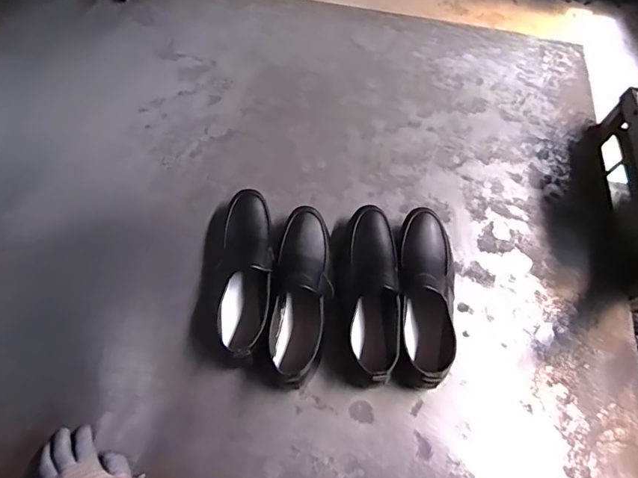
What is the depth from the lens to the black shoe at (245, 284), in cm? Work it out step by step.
Edges: (254, 189), (237, 359)
Physical span across the line of sight ≈ 27.7 cm
Span in pixels = √((254 - 237)² + (359 - 189)²) = 171 px
Focal length ≈ 450 px
Distance from the camera = focal length × physical span / span in pixels = 450 × 27.7 / 171 = 72.9 cm
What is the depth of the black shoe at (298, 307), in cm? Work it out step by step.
Edges: (313, 207), (289, 386)
Physical span across the line of sight ≈ 28.9 cm
Span in pixels = √((313 - 289)² + (386 - 207)²) = 181 px
Distance from the camera = focal length × physical span / span in pixels = 450 × 28.9 / 181 = 71.9 cm
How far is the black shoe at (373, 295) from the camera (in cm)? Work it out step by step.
Edges: (370, 205), (369, 386)
Physical span across the line of sight ≈ 29.2 cm
Span in pixels = √((370 - 369)² + (386 - 205)²) = 181 px
Distance from the camera = focal length × physical span / span in pixels = 450 × 29.2 / 181 = 72.6 cm
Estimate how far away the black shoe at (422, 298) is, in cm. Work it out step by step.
Edges: (430, 209), (424, 389)
Physical span across the line of sight ≈ 29.1 cm
Span in pixels = √((430 - 424)² + (389 - 209)²) = 180 px
Distance from the camera = focal length × physical span / span in pixels = 450 × 29.1 / 180 = 72.8 cm
